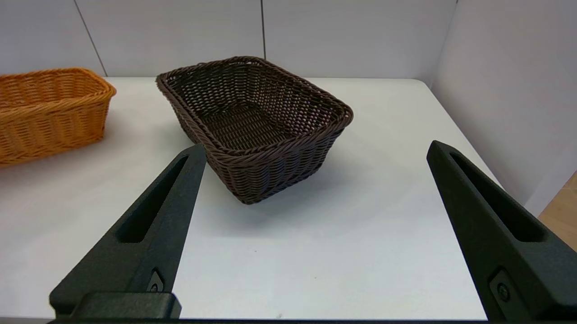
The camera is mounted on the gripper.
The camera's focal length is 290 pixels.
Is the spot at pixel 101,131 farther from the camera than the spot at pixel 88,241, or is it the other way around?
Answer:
The spot at pixel 101,131 is farther.
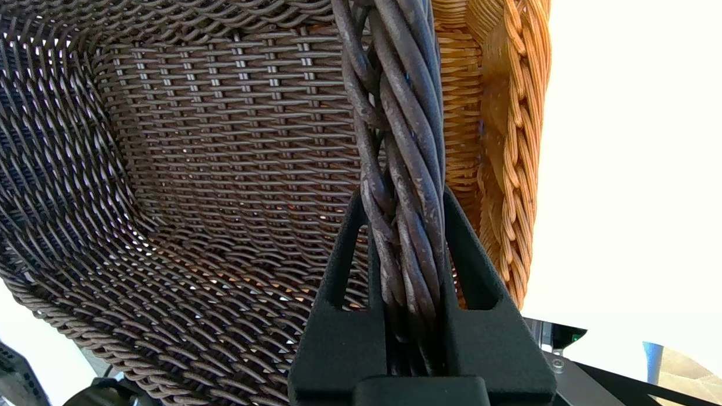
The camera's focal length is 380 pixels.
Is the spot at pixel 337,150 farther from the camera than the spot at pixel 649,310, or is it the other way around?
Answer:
The spot at pixel 649,310 is farther.
